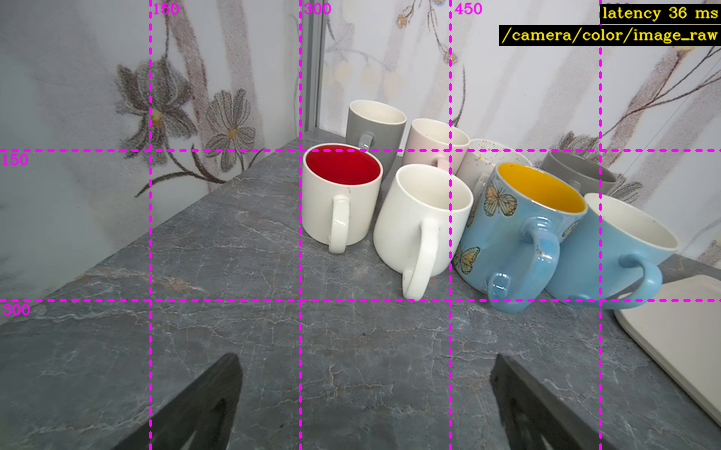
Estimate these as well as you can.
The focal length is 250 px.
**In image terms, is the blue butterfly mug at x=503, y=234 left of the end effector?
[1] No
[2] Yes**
1

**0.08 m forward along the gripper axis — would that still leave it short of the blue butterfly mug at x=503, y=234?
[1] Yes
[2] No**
1

